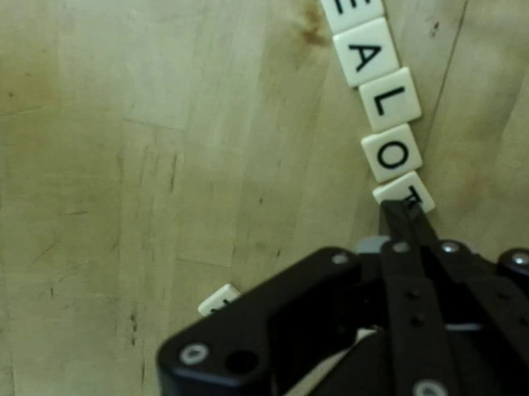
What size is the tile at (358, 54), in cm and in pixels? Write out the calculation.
Physical size: about 1.9 cm
Edge pixels: (340, 62), (392, 42)
Apparent size = sqrt((392 - 340)^2 + (62 - 42)^2) = 56 px
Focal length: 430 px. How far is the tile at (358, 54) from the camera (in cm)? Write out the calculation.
Depth = focal length * physical size / apparent size = 430 * 1.9 / 56 = 14.6 cm
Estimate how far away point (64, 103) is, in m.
0.158
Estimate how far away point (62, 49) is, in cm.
15.1
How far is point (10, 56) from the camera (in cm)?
15.1
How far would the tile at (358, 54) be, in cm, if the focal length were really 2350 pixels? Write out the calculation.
Depth = focal length * physical size / apparent size = 2350 * 1.9 / 56 = 79.7 cm
